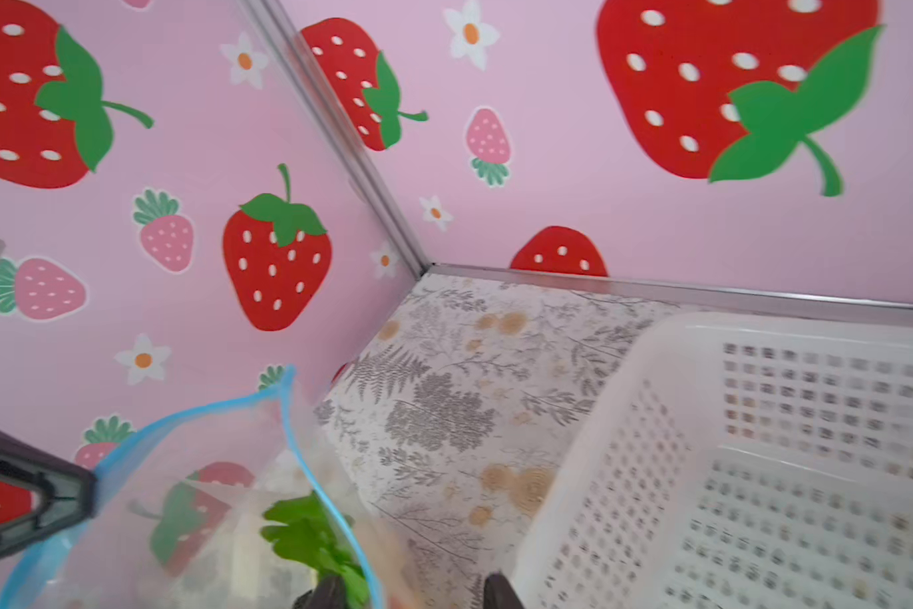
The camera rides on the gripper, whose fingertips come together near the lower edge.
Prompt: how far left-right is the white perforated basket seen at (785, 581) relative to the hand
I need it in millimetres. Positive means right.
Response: 238

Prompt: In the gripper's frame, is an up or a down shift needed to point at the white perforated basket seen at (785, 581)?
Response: down

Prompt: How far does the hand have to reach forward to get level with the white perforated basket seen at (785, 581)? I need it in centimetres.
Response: 12.6

